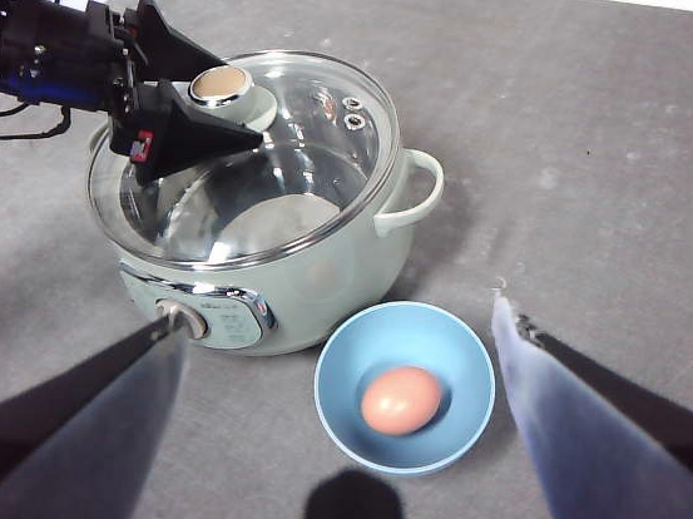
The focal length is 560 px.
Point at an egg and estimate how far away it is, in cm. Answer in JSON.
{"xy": [400, 399], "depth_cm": 38.5}
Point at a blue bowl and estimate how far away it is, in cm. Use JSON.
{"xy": [347, 356], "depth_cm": 41.6}
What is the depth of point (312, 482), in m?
0.40
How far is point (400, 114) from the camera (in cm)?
64.3
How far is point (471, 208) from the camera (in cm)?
54.0
